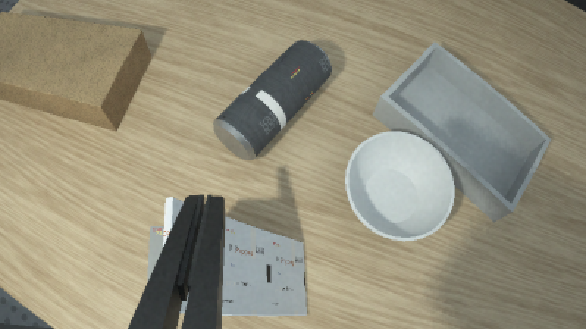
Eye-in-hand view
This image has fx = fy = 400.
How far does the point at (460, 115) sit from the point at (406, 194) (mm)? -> 125
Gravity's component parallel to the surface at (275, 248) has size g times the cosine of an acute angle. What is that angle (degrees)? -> 33
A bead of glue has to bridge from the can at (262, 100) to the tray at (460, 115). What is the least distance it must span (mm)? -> 58
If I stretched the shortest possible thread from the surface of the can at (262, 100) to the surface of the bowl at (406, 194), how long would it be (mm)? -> 71
